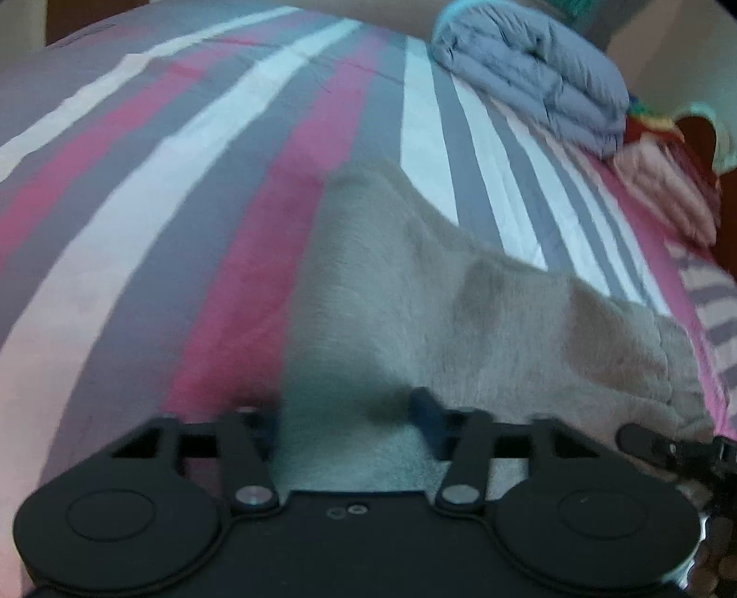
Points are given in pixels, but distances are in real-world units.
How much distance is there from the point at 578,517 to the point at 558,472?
15 mm

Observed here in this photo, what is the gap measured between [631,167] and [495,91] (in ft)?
1.384

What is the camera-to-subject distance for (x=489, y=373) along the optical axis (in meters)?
0.179

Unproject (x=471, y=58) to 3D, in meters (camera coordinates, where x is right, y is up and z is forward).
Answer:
(0.236, 0.542, 0.629)

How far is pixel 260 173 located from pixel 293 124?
9.6 cm

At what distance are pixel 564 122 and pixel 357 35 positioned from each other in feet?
1.734

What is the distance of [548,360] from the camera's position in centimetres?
19.3

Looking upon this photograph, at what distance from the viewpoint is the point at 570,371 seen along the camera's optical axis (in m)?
0.192

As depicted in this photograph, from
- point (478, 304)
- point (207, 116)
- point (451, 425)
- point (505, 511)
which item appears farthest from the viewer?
point (207, 116)

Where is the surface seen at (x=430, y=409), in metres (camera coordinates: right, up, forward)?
(0.021, -0.037, 0.113)

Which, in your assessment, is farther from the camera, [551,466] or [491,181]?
[491,181]

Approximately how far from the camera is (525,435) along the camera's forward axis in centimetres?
8.3

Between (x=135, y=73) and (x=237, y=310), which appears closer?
(x=237, y=310)

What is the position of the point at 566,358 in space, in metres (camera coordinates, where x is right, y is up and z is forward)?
(0.127, -0.036, 0.197)

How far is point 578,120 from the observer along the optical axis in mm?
671

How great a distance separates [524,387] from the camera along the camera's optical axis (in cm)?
18.0

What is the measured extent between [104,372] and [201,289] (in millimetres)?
67

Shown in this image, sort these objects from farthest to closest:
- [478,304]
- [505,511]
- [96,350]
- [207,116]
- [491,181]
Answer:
1. [491,181]
2. [207,116]
3. [478,304]
4. [96,350]
5. [505,511]

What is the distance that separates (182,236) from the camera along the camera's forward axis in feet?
0.601

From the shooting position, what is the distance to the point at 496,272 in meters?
0.214

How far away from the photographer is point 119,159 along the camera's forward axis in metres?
0.206

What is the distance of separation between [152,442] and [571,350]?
0.227 meters

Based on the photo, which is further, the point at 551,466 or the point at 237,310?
the point at 237,310
